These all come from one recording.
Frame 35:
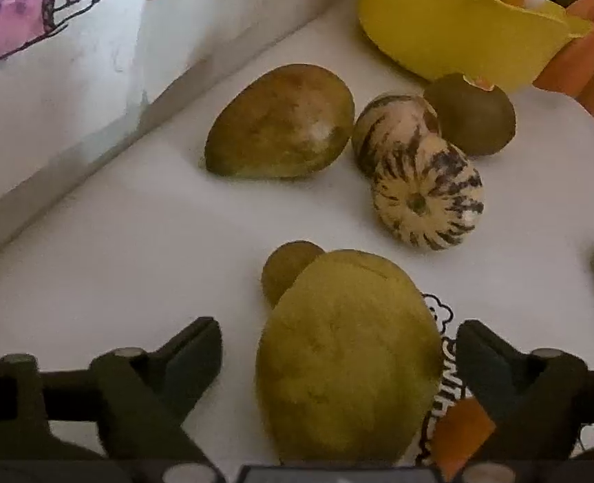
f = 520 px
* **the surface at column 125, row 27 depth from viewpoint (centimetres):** 16
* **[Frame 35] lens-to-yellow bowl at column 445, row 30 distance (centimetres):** 32
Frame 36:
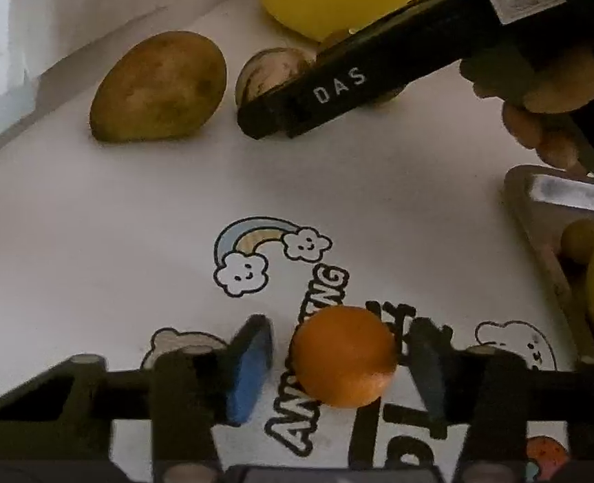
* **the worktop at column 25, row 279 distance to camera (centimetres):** 16
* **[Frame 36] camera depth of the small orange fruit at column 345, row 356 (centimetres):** 15
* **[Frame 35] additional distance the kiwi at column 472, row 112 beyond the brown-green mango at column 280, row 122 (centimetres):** 8
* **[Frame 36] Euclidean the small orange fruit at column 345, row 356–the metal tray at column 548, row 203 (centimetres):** 21
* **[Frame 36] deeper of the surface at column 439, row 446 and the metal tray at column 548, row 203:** metal tray at column 548, row 203
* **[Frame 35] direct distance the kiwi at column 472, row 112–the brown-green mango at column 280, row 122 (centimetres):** 15
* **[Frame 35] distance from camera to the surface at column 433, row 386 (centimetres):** 13
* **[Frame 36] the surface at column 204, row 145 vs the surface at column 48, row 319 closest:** surface at column 48, row 319
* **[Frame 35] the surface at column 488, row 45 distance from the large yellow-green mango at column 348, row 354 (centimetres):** 29
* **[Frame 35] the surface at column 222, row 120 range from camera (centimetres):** 22
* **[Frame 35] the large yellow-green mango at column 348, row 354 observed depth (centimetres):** 12
